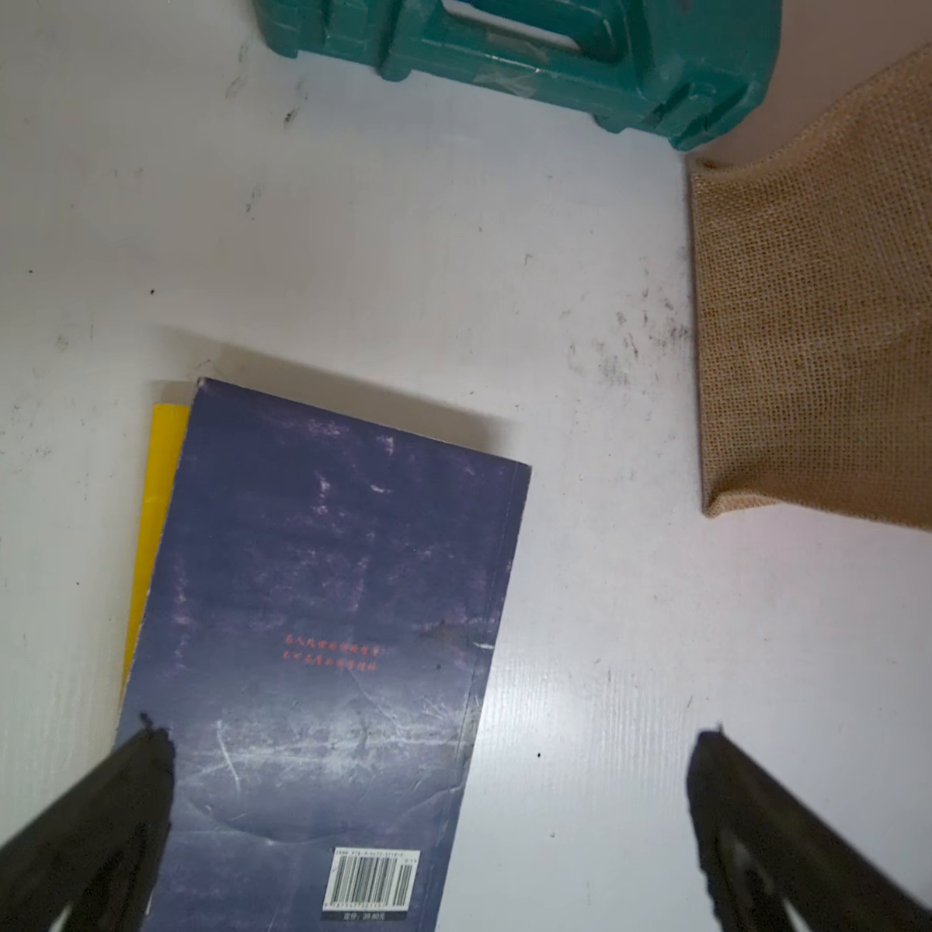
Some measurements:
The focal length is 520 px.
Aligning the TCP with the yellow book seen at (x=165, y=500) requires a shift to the left.
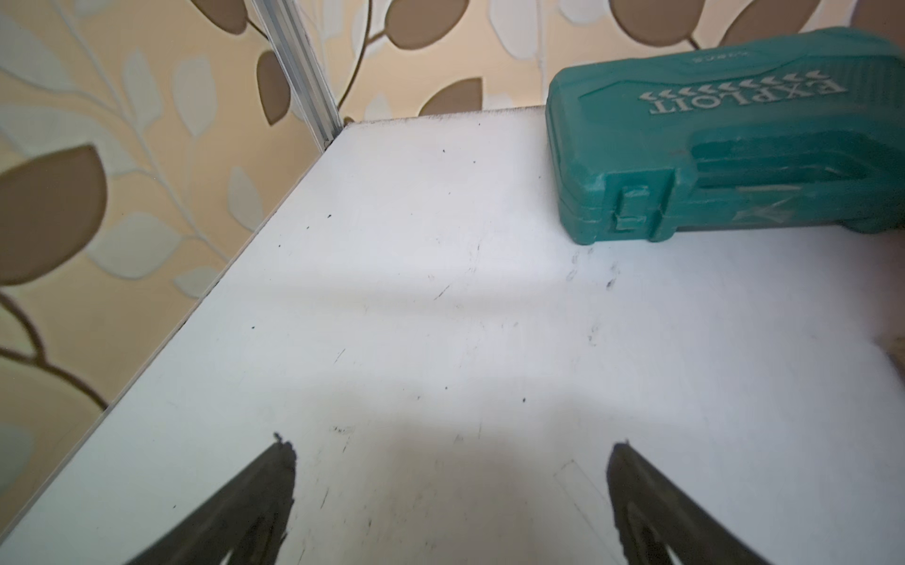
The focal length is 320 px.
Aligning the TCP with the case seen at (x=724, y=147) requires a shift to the right.
